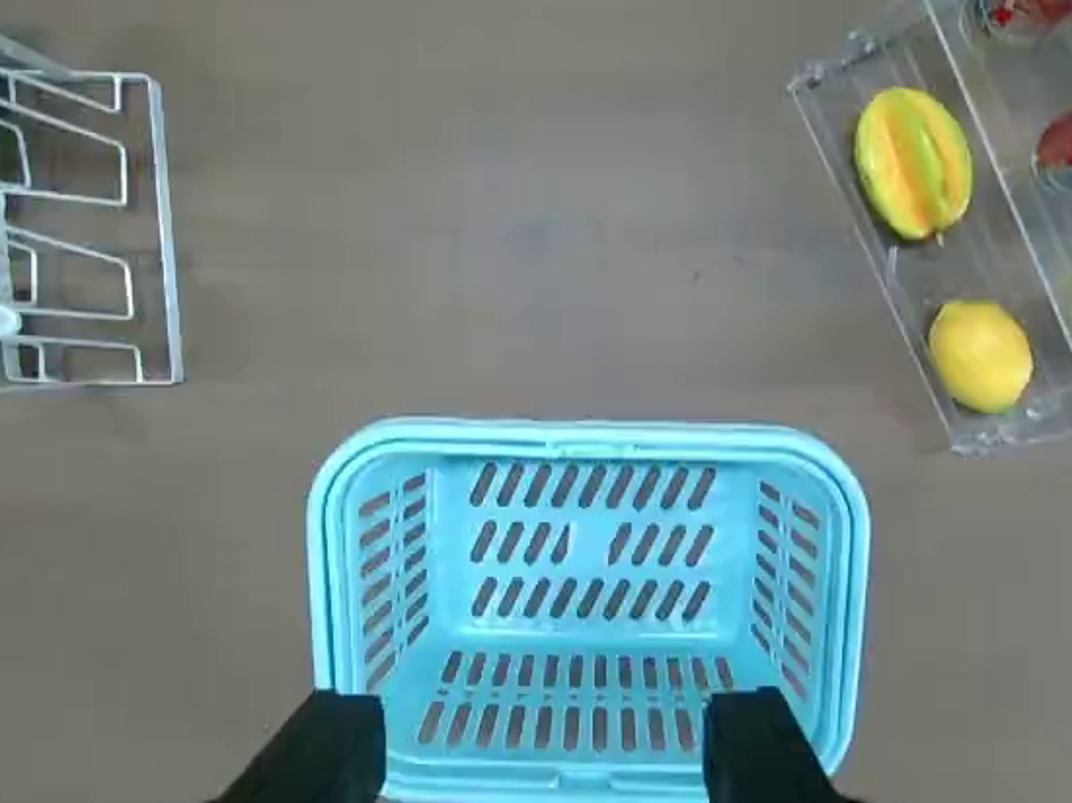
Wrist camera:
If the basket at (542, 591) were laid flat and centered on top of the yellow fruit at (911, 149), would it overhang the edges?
yes

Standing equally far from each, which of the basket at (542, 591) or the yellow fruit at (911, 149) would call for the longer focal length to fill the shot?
the yellow fruit

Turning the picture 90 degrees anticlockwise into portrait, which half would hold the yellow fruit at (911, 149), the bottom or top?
top

